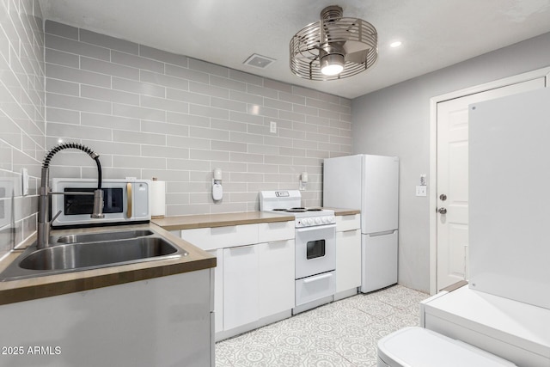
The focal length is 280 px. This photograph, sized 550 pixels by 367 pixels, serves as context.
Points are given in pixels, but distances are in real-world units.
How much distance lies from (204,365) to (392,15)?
7.58 feet

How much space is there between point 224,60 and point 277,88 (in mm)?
708

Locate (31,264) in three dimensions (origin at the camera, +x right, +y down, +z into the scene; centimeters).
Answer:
(-98, 32, 114)

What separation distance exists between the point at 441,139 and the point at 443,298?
7.19ft

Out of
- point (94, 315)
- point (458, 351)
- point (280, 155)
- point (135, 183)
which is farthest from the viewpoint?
point (280, 155)

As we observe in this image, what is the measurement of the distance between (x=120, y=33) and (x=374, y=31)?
1.89 metres

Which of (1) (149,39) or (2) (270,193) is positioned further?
(2) (270,193)

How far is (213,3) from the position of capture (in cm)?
185

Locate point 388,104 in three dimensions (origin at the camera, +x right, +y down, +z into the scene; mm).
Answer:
(1350, -945, 3396)

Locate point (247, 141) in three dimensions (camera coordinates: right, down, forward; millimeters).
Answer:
(-282, -439, 2961)

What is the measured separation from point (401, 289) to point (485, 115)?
97.9 inches

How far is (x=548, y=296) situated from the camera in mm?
1061

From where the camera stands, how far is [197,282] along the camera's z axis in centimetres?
103

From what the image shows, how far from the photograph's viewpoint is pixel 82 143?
6.98ft

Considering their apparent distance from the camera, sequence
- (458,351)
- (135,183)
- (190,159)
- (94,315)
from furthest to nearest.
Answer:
(190,159), (135,183), (458,351), (94,315)

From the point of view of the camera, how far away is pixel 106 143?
2229 millimetres

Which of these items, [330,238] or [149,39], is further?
[330,238]

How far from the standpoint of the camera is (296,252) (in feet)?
8.29

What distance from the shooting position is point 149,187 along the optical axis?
6.93 feet

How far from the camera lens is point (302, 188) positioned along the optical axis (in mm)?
3377

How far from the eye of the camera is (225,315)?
6.95 feet

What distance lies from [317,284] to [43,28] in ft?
9.61
